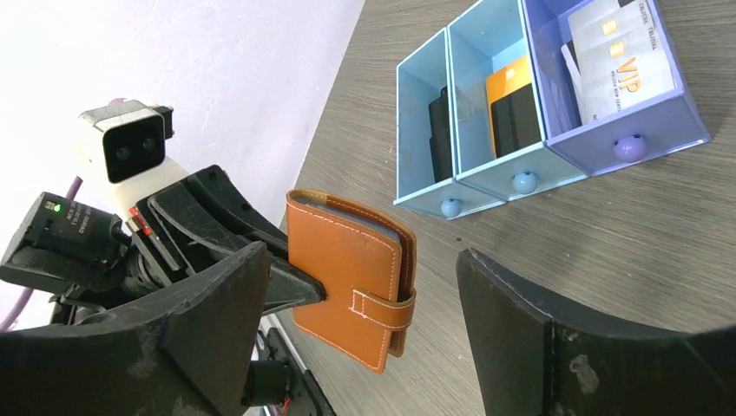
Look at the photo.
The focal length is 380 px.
Operator: Check the distance from my fingertips to the card holder near 351,246. (Unit: centimeters)
Robot: 4.7 cm
